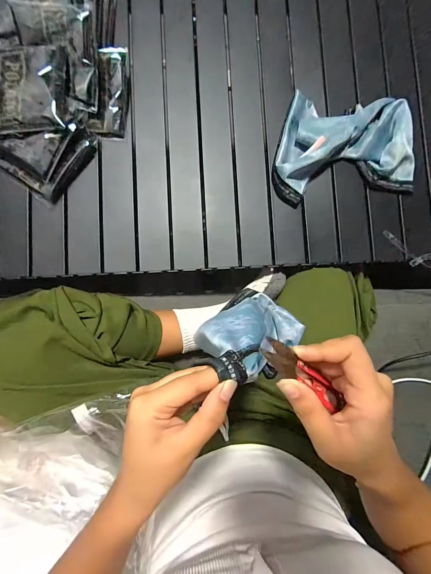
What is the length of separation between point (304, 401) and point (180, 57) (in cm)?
59.5

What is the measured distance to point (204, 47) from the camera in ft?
1.624

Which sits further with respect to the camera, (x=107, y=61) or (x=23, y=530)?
(x=107, y=61)

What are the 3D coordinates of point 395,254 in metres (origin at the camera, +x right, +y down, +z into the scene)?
(0.314, -0.057, 0.475)

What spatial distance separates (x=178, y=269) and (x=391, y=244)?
1.232ft

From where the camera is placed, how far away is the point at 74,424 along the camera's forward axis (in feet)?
1.083

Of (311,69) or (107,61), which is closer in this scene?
(107,61)

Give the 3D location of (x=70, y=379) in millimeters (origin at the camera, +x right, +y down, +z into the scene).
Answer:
(-203, 129, 379)

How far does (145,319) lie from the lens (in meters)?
0.431

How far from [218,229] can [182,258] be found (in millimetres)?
81

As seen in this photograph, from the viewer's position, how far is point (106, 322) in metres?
0.384

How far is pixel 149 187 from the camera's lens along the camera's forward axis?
0.470m

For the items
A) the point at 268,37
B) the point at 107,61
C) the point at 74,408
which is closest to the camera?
the point at 74,408

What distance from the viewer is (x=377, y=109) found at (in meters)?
0.464

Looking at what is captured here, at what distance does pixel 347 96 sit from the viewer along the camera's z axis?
49.7cm

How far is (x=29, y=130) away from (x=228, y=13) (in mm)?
415

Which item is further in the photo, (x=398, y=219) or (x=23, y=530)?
(x=398, y=219)

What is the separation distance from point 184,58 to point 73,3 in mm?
180

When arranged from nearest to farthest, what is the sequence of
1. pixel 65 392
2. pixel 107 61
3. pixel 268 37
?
1. pixel 65 392
2. pixel 107 61
3. pixel 268 37

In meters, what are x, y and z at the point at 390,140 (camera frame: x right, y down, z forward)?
(0.303, -0.253, 0.470)

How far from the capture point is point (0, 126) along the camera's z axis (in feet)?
1.348

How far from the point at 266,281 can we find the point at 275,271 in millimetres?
25

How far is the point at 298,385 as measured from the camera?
0.184 metres
